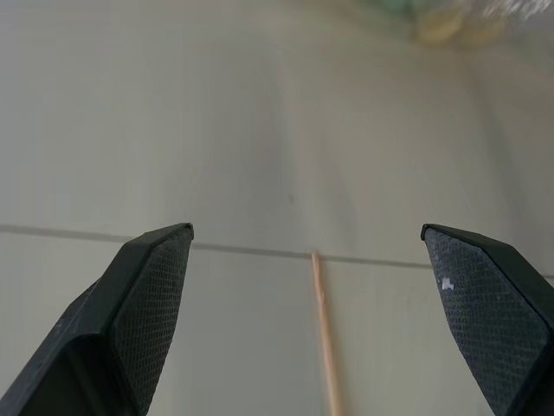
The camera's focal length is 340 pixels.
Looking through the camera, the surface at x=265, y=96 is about 8.8 inches away.
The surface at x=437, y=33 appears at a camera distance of 11.3 inches.
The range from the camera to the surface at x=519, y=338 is 2.5 inches.
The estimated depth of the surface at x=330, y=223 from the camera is 8.2 inches.
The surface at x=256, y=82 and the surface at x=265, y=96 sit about 0.4 inches from each other.
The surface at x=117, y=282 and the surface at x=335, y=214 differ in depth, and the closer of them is the surface at x=117, y=282.
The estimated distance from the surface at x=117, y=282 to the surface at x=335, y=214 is 6.3 inches.
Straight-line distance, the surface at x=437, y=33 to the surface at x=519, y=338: 11.7 inches.
